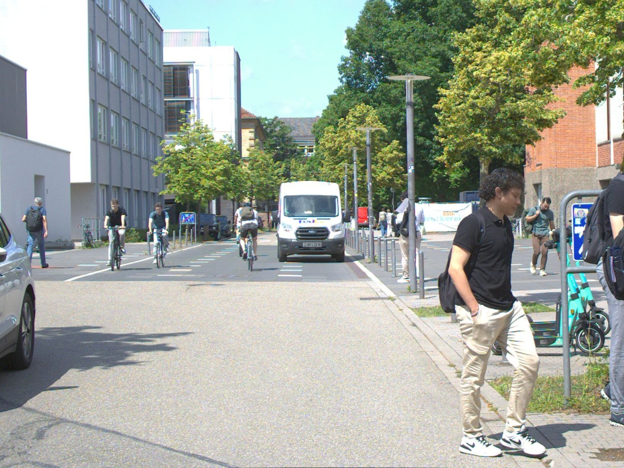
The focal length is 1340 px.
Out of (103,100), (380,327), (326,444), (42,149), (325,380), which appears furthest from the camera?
(103,100)

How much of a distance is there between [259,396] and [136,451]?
2.66 meters

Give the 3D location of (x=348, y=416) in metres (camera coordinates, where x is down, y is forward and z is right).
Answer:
(1.36, 10.02, 0.28)

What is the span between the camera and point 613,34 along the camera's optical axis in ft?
31.0

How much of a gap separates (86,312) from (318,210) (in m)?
21.1

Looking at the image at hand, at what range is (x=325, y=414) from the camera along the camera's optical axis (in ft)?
33.1

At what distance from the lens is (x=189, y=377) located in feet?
40.0

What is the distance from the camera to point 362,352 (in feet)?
47.0

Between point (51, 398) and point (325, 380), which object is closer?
point (51, 398)

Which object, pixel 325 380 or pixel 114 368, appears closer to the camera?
pixel 325 380

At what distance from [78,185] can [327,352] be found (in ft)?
163

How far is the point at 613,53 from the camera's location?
9.35 meters

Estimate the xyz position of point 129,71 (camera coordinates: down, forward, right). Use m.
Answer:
(-9.51, 79.12, -10.80)

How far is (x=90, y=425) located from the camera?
31.3ft

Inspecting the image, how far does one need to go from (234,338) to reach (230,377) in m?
3.43

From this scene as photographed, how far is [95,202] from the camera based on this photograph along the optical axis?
2760 inches

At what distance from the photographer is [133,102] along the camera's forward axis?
79.7 metres

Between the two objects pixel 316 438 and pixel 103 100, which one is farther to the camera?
pixel 103 100

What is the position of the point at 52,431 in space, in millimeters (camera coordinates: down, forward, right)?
(1362, 9292, -1799)

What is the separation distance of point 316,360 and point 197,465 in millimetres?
5553

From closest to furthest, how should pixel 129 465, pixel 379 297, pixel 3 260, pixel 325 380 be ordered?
1. pixel 129 465
2. pixel 3 260
3. pixel 325 380
4. pixel 379 297

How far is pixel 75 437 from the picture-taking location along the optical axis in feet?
30.1

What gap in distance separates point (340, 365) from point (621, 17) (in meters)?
5.20
